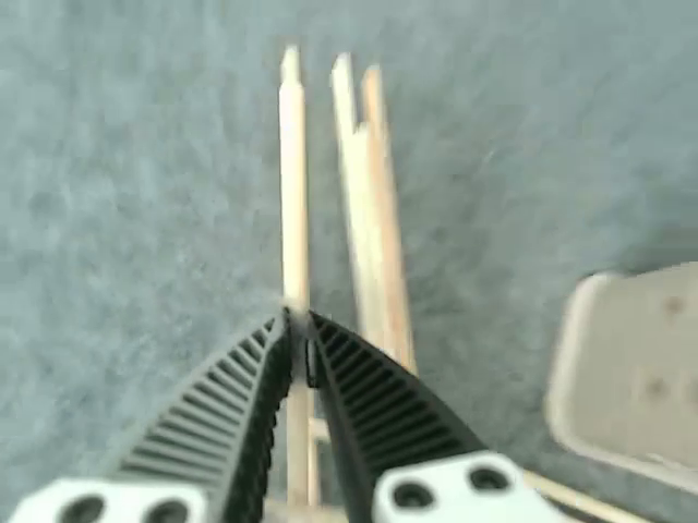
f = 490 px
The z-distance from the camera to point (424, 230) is 0.192 m.
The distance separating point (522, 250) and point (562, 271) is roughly 0.019 m.
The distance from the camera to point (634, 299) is 0.173 m.
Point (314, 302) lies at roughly 0.179 m from the camera.
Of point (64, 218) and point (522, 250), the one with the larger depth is point (522, 250).
